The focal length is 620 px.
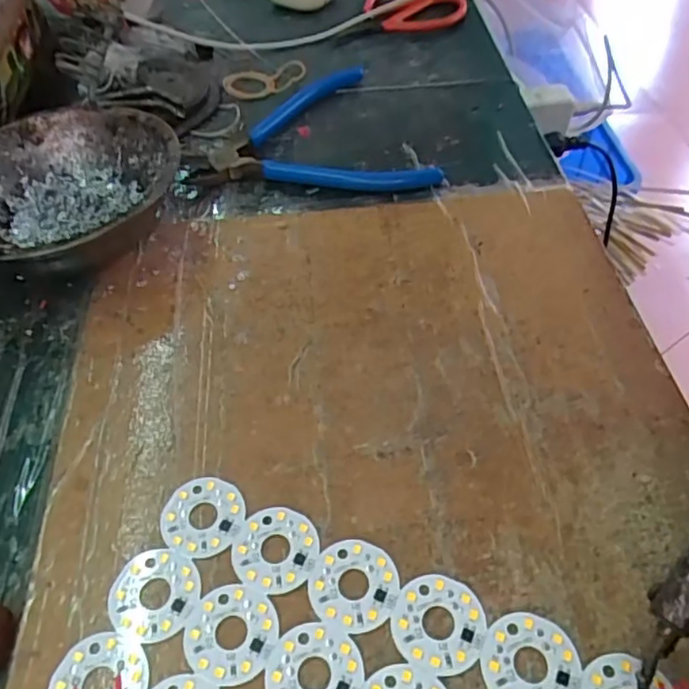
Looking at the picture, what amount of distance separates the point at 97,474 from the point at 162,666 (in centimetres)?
7.8

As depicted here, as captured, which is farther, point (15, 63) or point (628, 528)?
point (15, 63)

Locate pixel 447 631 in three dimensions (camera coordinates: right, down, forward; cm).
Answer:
(3.4, 9.5, 20.6)

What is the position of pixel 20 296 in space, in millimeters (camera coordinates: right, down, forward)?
(-162, -24, 311)

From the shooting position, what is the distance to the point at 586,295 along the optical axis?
11.79 inches

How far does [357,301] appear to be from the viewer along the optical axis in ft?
0.982

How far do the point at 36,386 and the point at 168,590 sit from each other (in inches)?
4.72

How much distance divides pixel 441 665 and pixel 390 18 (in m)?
0.458

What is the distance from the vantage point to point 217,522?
0.229 meters

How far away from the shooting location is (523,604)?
0.210m

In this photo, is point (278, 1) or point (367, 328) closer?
point (367, 328)

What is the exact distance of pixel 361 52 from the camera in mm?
466

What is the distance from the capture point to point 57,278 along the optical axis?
314 mm

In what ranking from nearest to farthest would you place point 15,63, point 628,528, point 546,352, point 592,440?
point 628,528
point 592,440
point 546,352
point 15,63

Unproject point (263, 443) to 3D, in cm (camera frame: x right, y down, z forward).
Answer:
(-3.3, 4.0, 25.1)

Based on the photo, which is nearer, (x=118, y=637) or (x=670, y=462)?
(x=118, y=637)

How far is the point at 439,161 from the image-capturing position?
0.376 m

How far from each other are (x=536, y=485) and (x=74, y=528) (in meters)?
0.175

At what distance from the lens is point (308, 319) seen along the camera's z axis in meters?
0.293

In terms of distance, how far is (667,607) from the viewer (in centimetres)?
17.9

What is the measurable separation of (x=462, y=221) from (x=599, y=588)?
196 mm

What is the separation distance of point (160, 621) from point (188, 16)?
1.409 ft

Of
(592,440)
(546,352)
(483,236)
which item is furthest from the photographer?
(483,236)
